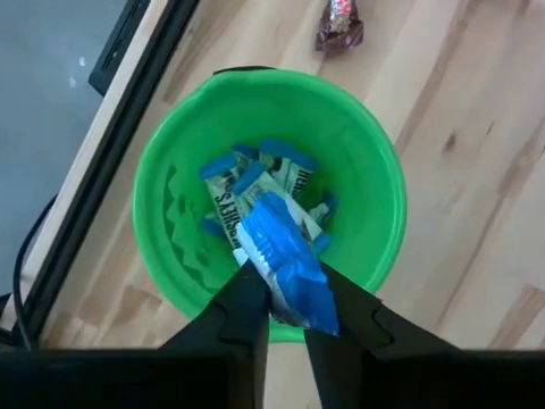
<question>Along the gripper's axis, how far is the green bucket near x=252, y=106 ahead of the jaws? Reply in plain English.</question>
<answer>The along-axis distance from the fingertips to the green bucket near x=252, y=106 works out to 16.7 cm.</answer>
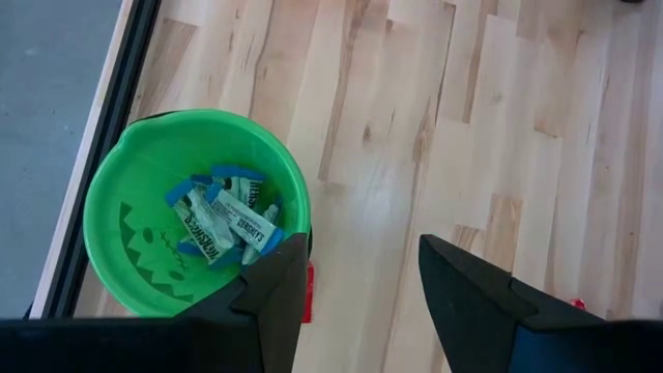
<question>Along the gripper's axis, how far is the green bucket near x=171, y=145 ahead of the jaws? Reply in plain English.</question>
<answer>The along-axis distance from the fingertips to the green bucket near x=171, y=145 works out to 18.5 cm.</answer>
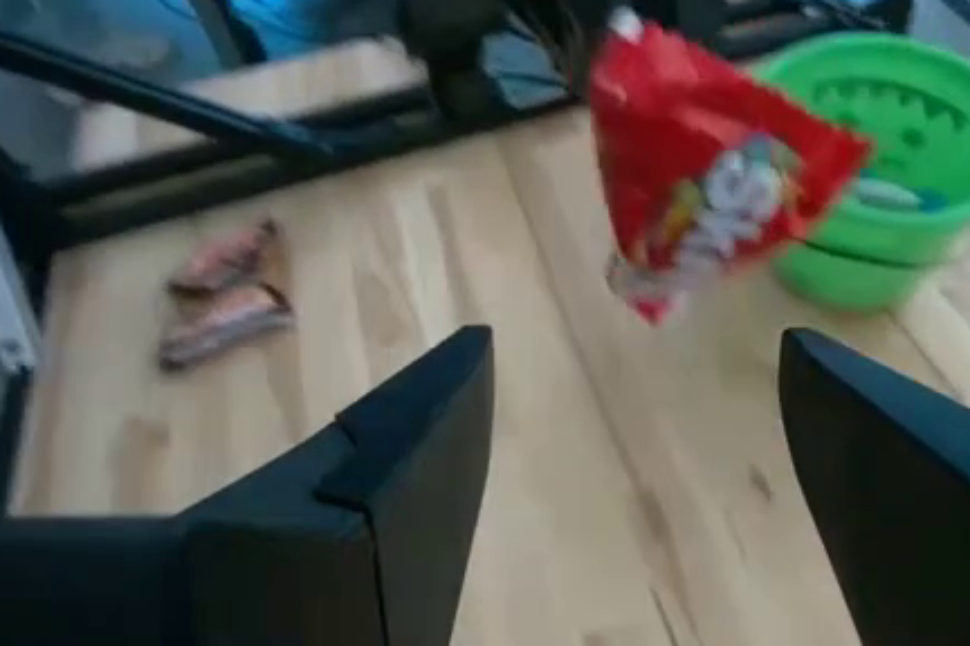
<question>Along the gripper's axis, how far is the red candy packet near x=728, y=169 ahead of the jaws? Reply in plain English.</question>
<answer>The along-axis distance from the fingertips to the red candy packet near x=728, y=169 works out to 2.2 cm.</answer>
